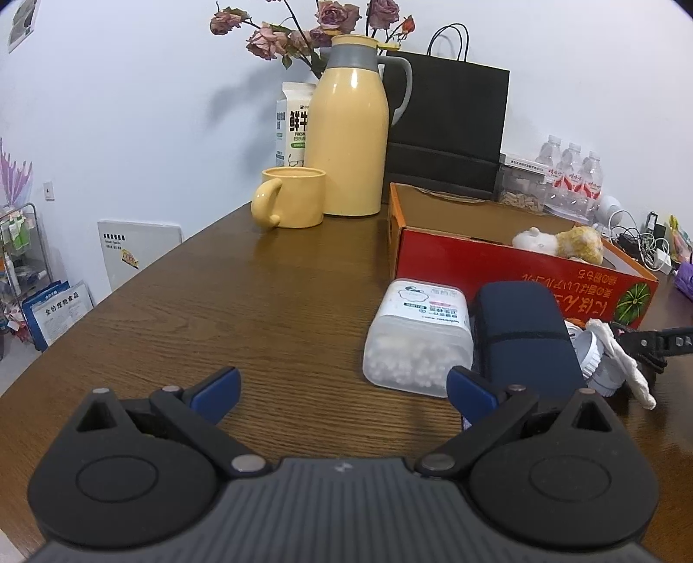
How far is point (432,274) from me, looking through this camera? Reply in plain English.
By my estimate, point (432,274) is 0.274 meters from the camera.

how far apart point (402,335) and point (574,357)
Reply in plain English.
The straight-line distance between point (402,335) and point (574,357) is 0.124 meters.

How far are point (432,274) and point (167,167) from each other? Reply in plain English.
The segment joining point (432,274) and point (167,167) has a length of 0.876 meters.

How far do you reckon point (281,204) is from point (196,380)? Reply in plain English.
The actual distance between point (281,204) and point (196,380) is close to 0.304 meters.

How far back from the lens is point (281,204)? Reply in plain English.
The picture puts point (281,204) at a depth of 0.437 meters.

